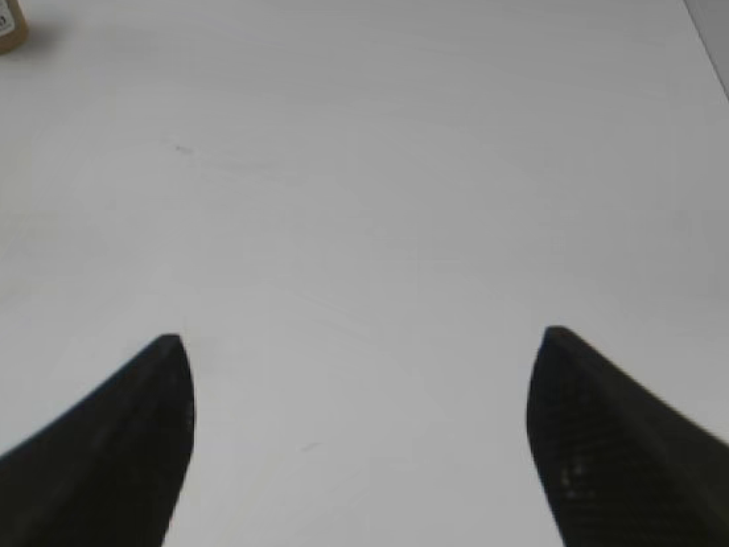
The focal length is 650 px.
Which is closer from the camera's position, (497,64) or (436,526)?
(436,526)

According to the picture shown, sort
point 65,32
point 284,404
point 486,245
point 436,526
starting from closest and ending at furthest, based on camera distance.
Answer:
point 436,526
point 284,404
point 486,245
point 65,32

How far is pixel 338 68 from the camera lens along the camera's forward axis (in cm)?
49.6

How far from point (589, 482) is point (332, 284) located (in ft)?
0.940

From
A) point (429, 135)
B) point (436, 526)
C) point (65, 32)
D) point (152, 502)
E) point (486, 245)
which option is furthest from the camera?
point (65, 32)

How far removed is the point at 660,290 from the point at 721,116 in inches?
7.24

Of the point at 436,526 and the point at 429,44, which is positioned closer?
the point at 436,526

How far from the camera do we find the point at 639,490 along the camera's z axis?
0.082 meters

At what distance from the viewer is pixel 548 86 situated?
1.625 ft

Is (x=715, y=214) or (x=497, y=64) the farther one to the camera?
(x=497, y=64)

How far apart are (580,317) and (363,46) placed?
0.279 meters

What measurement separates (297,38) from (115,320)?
276mm

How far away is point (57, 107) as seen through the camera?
45.3cm

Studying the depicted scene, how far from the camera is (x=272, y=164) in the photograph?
43.2 cm

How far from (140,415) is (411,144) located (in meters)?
0.378

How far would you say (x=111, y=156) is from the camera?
0.429 meters

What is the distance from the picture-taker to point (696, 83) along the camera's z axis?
0.507 meters

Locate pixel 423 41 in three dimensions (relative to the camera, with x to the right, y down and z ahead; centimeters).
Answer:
(4.8, -18.8, 52.1)

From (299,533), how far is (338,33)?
1.253 feet

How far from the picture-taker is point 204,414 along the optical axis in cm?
32.9

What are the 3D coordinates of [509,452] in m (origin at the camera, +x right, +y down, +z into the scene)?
(0.072, 0.089, 0.326)

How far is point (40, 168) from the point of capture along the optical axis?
0.419 metres

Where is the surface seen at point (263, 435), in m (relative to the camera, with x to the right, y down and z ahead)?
(-0.050, 0.080, 0.325)
